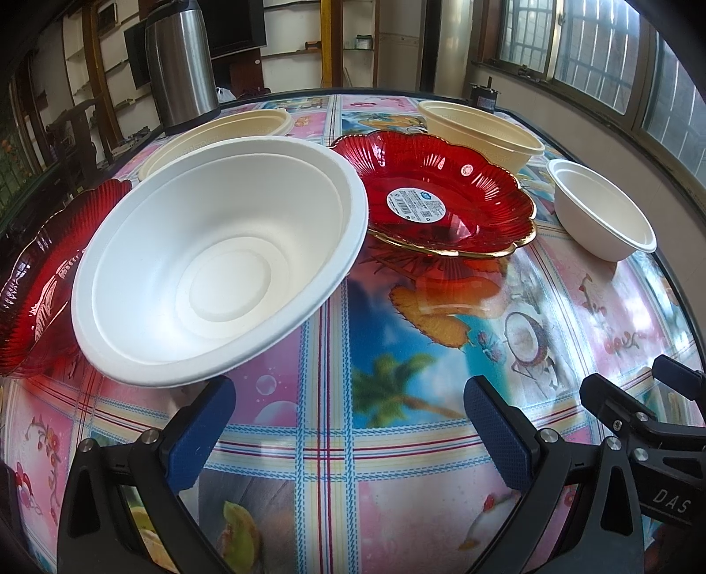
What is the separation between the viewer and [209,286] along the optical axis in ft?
0.483

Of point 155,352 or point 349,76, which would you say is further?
point 349,76

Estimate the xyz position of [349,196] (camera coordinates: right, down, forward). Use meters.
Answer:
(-0.001, -0.044, 0.110)

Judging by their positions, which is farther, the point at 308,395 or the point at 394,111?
the point at 394,111

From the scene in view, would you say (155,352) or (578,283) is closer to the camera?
(155,352)

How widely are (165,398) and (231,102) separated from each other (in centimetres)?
62.0

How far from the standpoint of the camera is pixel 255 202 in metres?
0.156

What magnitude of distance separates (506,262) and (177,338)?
0.207 m

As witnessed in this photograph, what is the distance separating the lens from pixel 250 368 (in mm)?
122

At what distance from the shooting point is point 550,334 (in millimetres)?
131

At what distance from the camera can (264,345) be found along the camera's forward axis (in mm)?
71

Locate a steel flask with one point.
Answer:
(181, 61)

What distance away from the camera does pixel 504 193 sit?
178 millimetres

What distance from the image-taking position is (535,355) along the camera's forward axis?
0.124 meters

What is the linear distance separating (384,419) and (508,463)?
5.7 centimetres

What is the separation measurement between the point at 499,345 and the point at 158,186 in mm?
221

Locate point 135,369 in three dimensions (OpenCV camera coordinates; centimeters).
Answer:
(-7.1, 2.3, 6.7)

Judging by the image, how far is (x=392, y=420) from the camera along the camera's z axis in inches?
4.28
